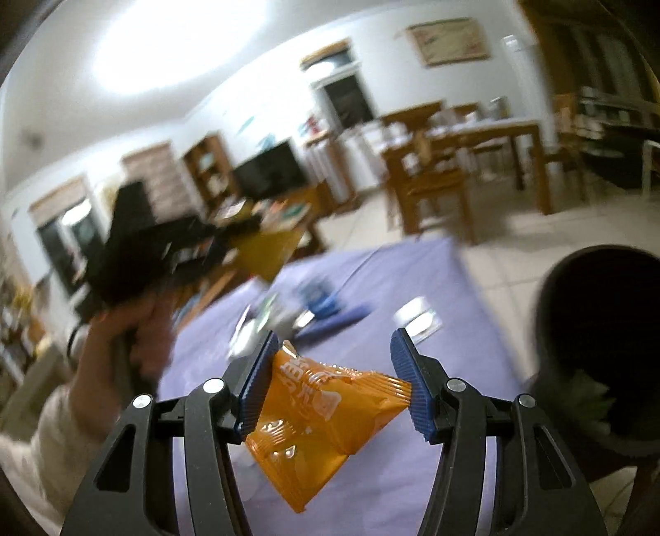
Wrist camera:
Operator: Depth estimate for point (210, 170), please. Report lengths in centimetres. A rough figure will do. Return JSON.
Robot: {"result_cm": 363}
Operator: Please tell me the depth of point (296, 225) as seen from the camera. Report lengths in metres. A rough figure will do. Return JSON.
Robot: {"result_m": 2.09}
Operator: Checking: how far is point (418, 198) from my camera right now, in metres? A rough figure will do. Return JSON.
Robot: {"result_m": 1.59}
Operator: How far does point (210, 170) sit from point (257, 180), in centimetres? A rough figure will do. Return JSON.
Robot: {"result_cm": 95}
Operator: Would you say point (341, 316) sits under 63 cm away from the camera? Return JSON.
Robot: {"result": true}
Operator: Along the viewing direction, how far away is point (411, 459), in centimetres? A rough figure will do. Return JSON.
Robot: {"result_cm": 15}
